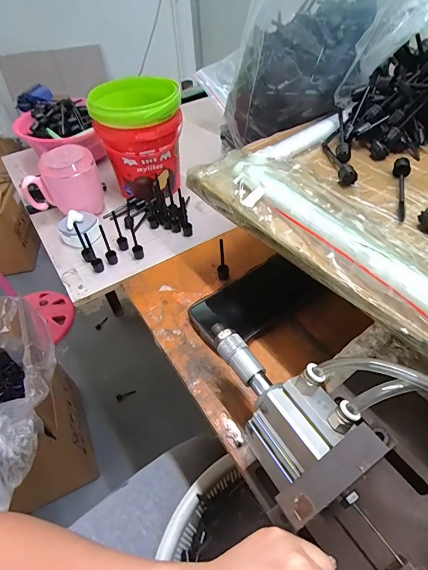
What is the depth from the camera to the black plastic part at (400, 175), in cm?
31.0
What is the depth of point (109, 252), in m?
0.45
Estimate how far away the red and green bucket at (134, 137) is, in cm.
54.9
